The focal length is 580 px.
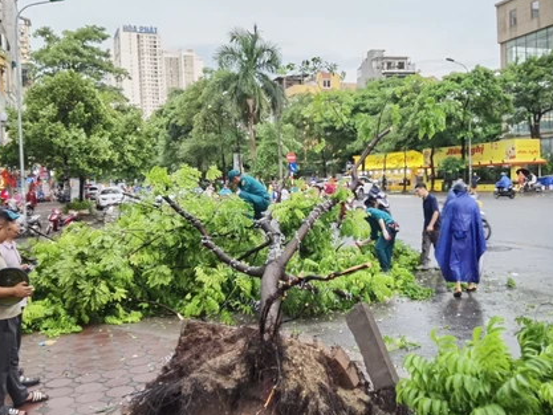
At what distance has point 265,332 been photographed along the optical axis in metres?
3.10

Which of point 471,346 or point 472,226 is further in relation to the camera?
point 472,226

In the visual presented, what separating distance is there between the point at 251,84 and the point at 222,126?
30.3ft

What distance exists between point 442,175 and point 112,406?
45.6 metres

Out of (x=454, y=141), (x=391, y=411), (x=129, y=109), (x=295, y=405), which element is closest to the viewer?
(x=295, y=405)

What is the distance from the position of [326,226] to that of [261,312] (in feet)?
15.6

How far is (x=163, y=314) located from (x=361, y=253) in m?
2.90

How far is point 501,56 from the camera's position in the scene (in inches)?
2144

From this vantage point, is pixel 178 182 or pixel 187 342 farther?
pixel 178 182

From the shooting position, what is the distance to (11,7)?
67.4m

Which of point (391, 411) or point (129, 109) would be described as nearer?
point (391, 411)

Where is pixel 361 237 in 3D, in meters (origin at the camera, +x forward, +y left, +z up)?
(7.07, -1.06, -0.38)

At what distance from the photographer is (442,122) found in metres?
3.49

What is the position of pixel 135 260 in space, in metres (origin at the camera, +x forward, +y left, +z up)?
(7.81, 1.84, -0.70)

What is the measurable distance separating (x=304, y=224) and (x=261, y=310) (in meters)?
0.72

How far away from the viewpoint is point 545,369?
1969 mm

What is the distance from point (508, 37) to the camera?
52.6 meters

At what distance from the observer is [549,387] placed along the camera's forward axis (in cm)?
182

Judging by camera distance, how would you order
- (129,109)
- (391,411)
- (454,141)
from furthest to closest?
1. (454,141)
2. (129,109)
3. (391,411)

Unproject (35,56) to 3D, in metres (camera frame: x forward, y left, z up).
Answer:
(41.98, 16.84, 10.64)

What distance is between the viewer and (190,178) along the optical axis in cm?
815

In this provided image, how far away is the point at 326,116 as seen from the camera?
3.81m

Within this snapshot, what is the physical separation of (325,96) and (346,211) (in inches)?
115
